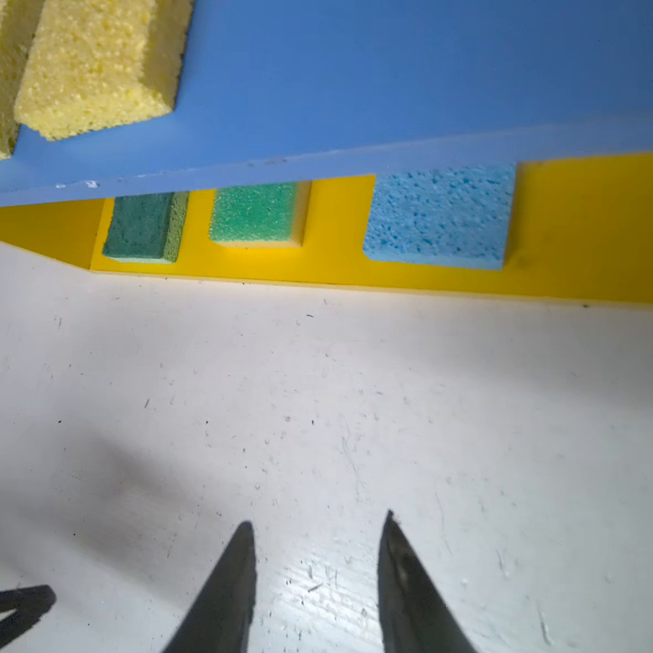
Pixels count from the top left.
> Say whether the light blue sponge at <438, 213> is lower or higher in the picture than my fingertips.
higher
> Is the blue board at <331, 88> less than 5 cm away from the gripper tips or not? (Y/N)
N
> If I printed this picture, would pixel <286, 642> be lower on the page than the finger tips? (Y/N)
Y
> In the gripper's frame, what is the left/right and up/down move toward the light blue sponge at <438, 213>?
6.6 cm to the right and 4.9 cm up
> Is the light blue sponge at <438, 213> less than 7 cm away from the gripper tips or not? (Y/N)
N
